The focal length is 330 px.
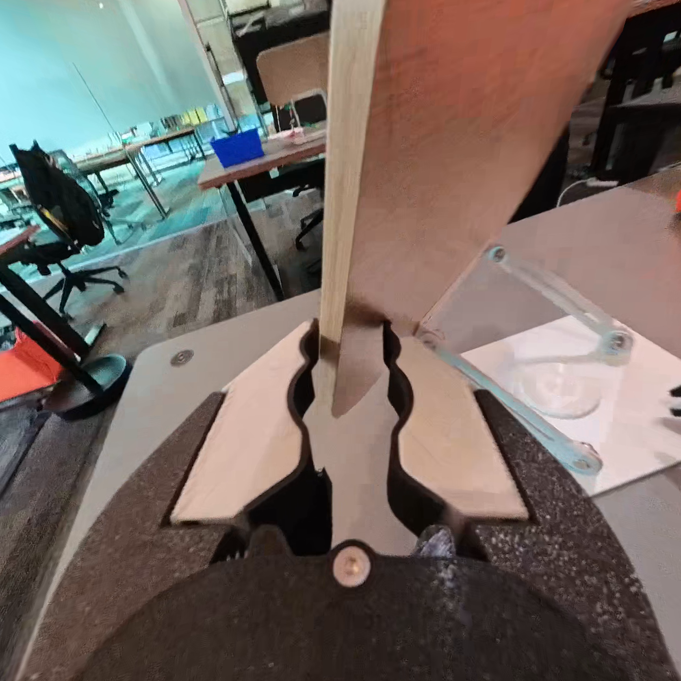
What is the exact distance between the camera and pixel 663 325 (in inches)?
12.41

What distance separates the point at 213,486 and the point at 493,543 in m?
0.055

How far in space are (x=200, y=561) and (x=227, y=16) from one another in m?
6.170

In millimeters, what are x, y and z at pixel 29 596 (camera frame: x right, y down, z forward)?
(-907, 754, 972)

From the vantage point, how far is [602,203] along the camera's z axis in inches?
20.96

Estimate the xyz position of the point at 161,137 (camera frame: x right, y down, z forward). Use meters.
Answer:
(-2.065, -2.333, 4.033)

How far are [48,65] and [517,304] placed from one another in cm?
393.1

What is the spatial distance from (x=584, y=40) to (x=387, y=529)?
280 millimetres

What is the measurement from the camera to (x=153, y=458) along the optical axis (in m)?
0.075

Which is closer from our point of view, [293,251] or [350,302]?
[350,302]

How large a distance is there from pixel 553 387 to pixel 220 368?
1.268 ft

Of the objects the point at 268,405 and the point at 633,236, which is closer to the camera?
the point at 268,405

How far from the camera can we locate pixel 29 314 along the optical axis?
2.753 m

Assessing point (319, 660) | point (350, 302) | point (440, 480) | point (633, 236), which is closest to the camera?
point (319, 660)

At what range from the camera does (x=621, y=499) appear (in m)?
0.213

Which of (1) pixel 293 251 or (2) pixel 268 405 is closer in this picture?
(2) pixel 268 405

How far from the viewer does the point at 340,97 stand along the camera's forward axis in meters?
0.071

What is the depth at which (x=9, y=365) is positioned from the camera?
1.715m

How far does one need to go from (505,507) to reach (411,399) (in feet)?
0.117

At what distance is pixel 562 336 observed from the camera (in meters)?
0.333

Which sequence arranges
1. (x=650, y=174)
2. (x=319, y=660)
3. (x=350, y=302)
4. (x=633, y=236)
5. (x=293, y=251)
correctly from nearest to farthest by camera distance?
(x=319, y=660) < (x=350, y=302) < (x=633, y=236) < (x=650, y=174) < (x=293, y=251)

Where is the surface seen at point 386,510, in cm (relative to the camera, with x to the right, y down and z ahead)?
(3.7, 13.4, 24.9)

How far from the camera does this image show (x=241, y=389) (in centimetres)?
9.5
